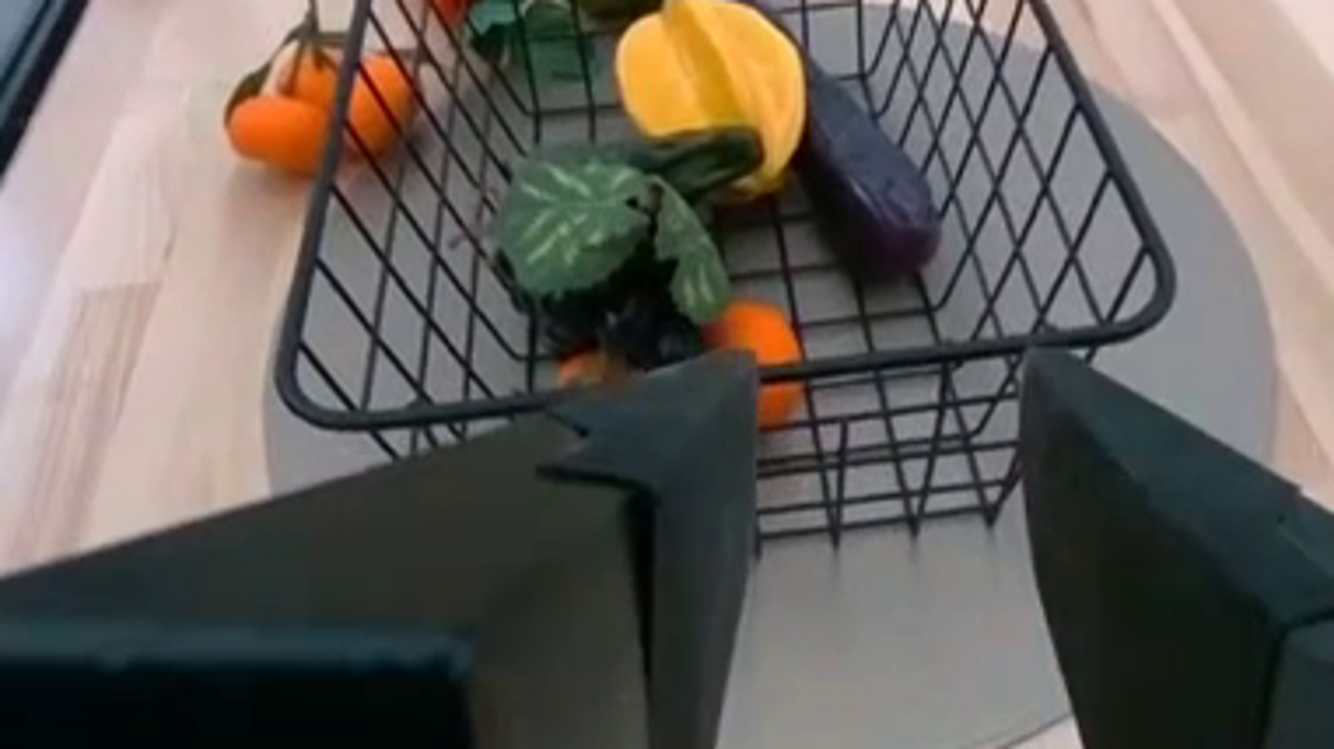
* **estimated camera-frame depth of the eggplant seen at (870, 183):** 40.4cm
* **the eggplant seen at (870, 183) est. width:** 3.7cm
